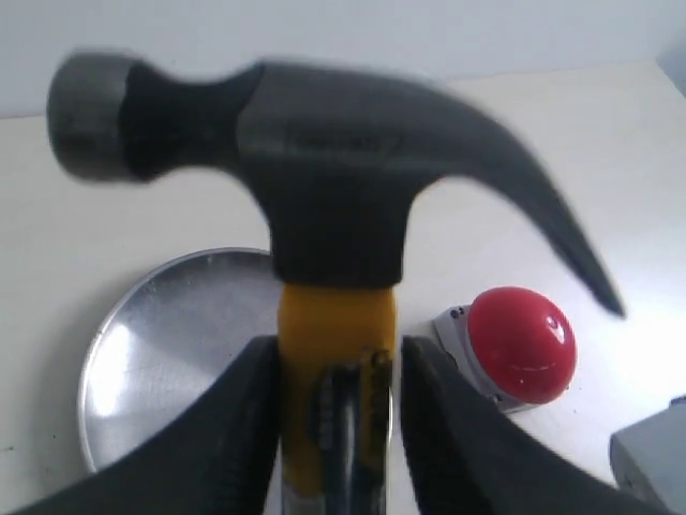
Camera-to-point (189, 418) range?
3 in
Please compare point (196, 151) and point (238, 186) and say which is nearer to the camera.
point (196, 151)
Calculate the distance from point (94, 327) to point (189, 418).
12 in
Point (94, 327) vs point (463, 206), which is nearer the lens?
point (94, 327)
